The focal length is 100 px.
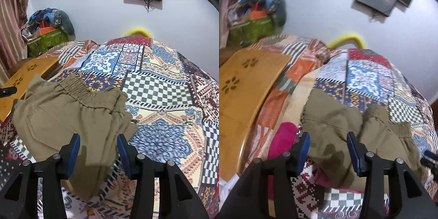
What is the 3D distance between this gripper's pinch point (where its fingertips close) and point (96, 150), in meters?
0.02

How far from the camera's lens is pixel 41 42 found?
2.853 ft

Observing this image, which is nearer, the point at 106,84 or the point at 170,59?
the point at 106,84

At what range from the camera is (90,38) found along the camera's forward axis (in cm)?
115.7

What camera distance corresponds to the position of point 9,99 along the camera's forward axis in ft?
1.07

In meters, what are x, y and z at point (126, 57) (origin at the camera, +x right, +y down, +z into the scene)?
(0.067, -0.190, 0.345)

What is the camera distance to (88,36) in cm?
113.9

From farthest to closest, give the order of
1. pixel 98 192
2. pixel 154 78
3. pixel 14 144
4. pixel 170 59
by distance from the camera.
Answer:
pixel 170 59, pixel 154 78, pixel 14 144, pixel 98 192

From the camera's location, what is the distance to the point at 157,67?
30.8 centimetres

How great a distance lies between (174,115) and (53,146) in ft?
0.81

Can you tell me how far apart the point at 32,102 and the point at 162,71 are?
1.275 feet

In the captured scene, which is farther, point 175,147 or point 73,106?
point 73,106

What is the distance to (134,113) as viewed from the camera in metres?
0.25

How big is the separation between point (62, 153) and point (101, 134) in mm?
81

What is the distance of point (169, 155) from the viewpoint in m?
0.13

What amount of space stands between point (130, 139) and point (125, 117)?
0.05 m

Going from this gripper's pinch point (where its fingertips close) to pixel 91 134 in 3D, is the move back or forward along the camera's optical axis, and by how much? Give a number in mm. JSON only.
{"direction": "forward", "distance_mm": 26}

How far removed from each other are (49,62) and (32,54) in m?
1.05

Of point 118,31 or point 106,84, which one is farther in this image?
point 118,31

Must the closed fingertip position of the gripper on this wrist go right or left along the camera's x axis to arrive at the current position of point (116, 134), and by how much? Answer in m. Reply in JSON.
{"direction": "right", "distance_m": 0.025}

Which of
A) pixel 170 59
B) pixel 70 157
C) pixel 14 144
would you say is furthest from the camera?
pixel 170 59

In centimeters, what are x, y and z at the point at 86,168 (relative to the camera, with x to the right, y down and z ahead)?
(-3.0, 8.1, 12.4)

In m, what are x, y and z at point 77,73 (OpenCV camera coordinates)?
(-0.114, -0.132, 0.346)

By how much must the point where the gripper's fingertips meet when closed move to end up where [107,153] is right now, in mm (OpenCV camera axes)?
(12, 24, 12)

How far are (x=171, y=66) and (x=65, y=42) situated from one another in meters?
1.46

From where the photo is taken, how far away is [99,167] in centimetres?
12.7

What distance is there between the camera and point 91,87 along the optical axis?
29.6 centimetres
